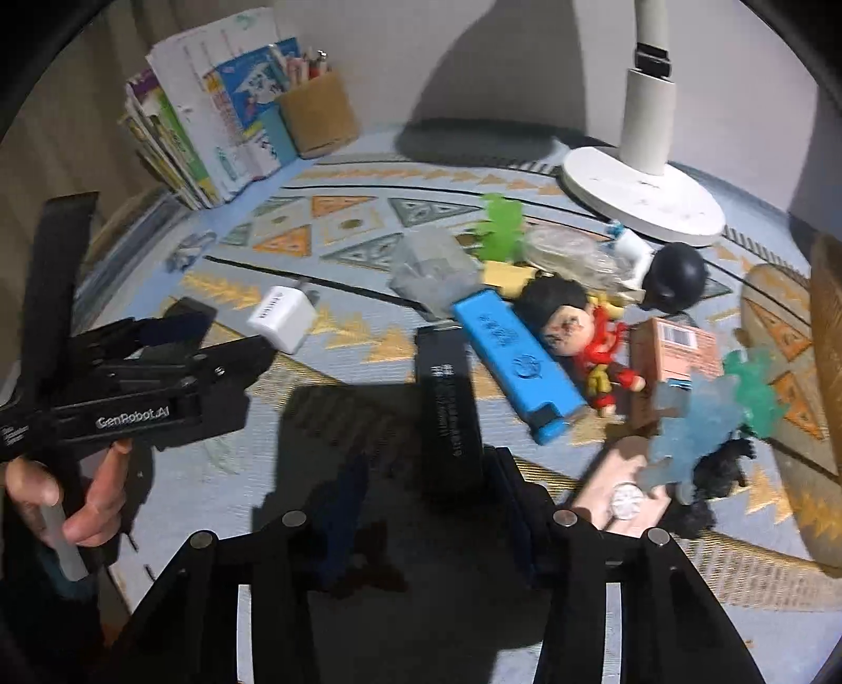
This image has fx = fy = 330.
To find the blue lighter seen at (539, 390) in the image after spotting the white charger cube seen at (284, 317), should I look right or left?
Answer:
Right.
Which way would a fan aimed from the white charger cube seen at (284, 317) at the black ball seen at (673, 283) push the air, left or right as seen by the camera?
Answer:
Right.
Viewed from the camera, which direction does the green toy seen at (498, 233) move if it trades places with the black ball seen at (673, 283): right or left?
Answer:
Right.
